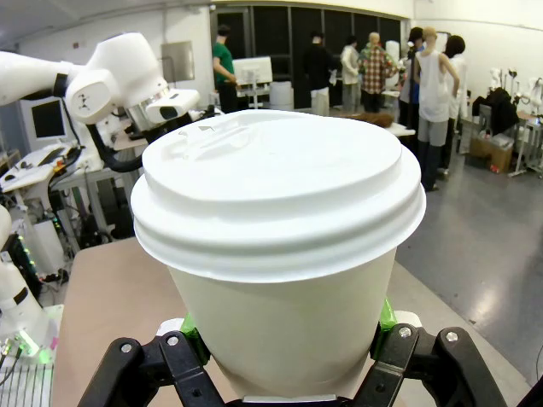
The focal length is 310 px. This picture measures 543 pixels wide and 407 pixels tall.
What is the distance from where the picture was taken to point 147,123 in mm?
491

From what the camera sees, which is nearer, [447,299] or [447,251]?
[447,299]

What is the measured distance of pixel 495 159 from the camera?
3.451 m

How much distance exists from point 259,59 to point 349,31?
9.770 feet

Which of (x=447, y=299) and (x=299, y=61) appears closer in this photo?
(x=447, y=299)

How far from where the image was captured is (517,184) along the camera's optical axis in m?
3.070

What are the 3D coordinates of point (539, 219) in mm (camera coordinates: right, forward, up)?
(2748, 2328, -149)

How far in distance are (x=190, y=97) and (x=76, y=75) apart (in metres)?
0.222

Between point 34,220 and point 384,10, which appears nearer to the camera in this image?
point 34,220

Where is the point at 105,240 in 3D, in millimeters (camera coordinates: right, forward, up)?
(-1319, 2215, -286)

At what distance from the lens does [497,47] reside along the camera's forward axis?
14.554ft

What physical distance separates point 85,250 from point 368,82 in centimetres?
433.6

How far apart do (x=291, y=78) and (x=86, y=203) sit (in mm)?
5416

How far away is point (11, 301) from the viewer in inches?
22.12

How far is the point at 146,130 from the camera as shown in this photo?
50.7 centimetres

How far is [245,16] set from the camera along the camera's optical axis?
5.603 meters

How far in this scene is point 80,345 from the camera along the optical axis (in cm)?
51.9

